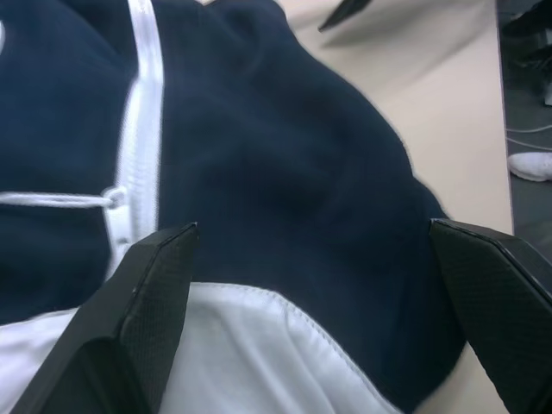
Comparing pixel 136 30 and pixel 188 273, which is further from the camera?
pixel 136 30

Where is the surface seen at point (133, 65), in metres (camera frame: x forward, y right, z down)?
(0.142, -0.060, -0.060)

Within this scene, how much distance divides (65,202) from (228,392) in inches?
2.90

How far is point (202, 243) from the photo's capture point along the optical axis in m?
0.101

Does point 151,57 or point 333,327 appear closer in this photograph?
point 333,327

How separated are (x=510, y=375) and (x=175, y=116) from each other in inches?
4.79

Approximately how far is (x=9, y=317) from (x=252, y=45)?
0.134m

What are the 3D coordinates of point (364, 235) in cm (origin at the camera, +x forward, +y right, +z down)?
(10.7, 2.8, 0.8)

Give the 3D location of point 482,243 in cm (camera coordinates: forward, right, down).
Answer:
(7.5, 4.6, 0.8)

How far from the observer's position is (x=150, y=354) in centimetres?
6.4

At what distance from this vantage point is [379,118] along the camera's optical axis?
12.4 centimetres

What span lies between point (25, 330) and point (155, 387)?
4.5 centimetres

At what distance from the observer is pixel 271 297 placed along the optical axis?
94mm

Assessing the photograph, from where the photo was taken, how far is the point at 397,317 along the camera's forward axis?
9.8 centimetres

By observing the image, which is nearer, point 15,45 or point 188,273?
point 188,273

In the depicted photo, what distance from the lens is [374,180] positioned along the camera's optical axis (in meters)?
0.110

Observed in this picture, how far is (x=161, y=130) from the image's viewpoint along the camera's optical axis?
121mm

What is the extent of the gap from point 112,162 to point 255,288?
6.3cm

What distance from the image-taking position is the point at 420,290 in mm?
97

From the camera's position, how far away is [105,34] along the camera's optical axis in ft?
0.486

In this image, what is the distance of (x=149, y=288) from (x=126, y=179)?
5.5 cm
